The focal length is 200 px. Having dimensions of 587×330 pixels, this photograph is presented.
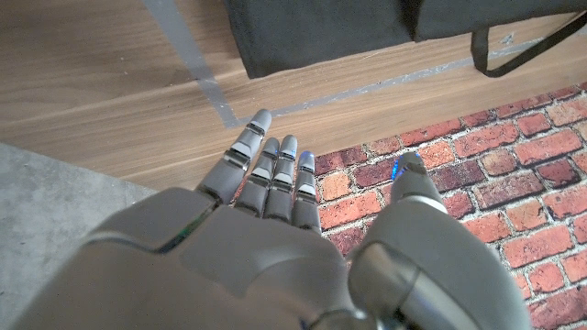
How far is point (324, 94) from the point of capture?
294 mm

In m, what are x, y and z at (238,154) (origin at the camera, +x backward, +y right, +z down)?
(-0.110, -0.031, -0.009)

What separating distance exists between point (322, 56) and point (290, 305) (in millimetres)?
188

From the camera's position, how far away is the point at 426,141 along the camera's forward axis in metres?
0.577

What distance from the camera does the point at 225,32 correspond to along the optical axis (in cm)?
17.1

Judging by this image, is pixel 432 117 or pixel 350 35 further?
pixel 432 117

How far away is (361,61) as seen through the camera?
252mm

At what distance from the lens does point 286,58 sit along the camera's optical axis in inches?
6.67

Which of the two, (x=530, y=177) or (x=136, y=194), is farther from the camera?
(x=530, y=177)

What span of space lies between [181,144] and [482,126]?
763mm

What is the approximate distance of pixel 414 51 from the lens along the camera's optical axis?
0.262m

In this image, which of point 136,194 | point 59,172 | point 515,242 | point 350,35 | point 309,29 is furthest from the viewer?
point 515,242

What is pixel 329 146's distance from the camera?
0.498 m

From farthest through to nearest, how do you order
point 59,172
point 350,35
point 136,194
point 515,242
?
point 515,242 > point 136,194 > point 59,172 > point 350,35

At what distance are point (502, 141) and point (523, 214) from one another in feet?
0.614

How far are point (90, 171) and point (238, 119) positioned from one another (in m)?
0.235

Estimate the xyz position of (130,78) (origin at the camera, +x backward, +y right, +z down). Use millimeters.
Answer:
(-185, -151, -79)

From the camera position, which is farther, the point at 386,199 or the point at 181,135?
the point at 386,199

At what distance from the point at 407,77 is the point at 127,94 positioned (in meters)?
0.363

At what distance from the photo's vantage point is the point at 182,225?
0.064 metres

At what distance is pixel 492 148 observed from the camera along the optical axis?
22.35 inches

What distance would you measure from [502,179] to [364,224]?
38.7cm

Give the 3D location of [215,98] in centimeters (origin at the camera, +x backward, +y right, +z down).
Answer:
(-23.9, -9.6, -8.0)
